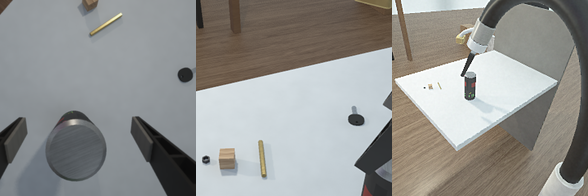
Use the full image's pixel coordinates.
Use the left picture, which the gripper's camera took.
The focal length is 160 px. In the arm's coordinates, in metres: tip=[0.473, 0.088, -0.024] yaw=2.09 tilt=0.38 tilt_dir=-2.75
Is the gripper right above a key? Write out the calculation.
Key: pixel (188, 73)
Going straight down, the gripper lands at: (78, 122)
Offset right in the picture ≈ 0.197 m
Offset up in the picture ≈ 0.063 m
Picture right, in the arm's axes = (cos(yaw), sin(yaw)) = (cos(2.09), sin(2.09)) = (-0.496, 0.868)
Picture up, in the arm's axes = (-sin(yaw), cos(yaw)) = (-0.868, -0.496)
Move = offset right × picture right + offset up × picture up = 0.197 × (-0.496, 0.868) + 0.063 × (-0.868, -0.496) = (-0.152, 0.140) m
Target = tip + move = (0.473, 0.088) + (-0.152, 0.140) = (0.321, 0.228) m
Distance to move = √((-0.152)² + 0.140²) = 0.207 m
Lined up (within 0.02 m)? 0.207 ≥ 0.02, so no
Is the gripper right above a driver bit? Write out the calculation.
Driver bit: pixel (106, 24)
Going straight down, the gripper lands at: (78, 122)
Offset right in the picture ≈ 0.053 m
Offset up in the picture ≈ 0.148 m
Picture right, in the arm's axes = (cos(yaw), sin(yaw)) = (cos(2.09), sin(2.09)) = (-0.496, 0.868)
Picture up, in the arm's axes = (-sin(yaw), cos(yaw)) = (-0.868, -0.496)
Move = offset right × picture right + offset up × picture up = 0.053 × (-0.496, 0.868) + 0.148 × (-0.868, -0.496) = (-0.155, -0.027) m
Target = tip + move = (0.473, 0.088) + (-0.155, -0.027) = (0.318, 0.061) m
Distance to move = √((-0.155)² + (-0.027)²) = 0.157 m
Lined up (within 0.02 m)? 0.157 ≥ 0.02, so no
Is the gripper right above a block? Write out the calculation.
Block: pixel (89, 0)
Going straight down, the gripper lands at: (78, 122)
Offset right in the picture ≈ 0.026 m
Offset up in the picture ≈ 0.181 m
Picture right, in the arm's axes = (cos(yaw), sin(yaw)) = (cos(2.09), sin(2.09)) = (-0.496, 0.868)
Picture up, in the arm's axes = (-sin(yaw), cos(yaw)) = (-0.868, -0.496)
Move = offset right × picture right + offset up × picture up = 0.026 × (-0.496, 0.868) + 0.181 × (-0.868, -0.496) = (-0.170, -0.067) m
Target = tip + move = (0.473, 0.088) + (-0.170, -0.067) = (0.303, 0.021) m
Distance to move = √((-0.170)² + (-0.067)²) = 0.183 m
Lined up (within 0.02 m)? 0.183 ≥ 0.02, so no
